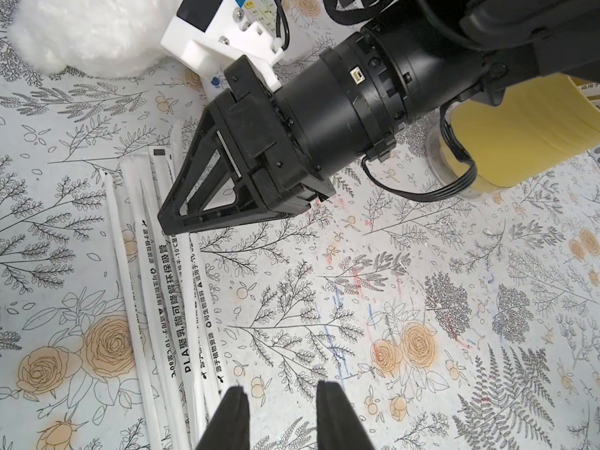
so is the plain yellow cylindrical cup left of the tool tip or what
Reply YES or NO.
NO

From the end effector's own viewpoint, up or down to point at the plain yellow cylindrical cup?
up

How far must I push the gripper forward so the fingertips line up with the plain yellow cylindrical cup?
23.1 cm

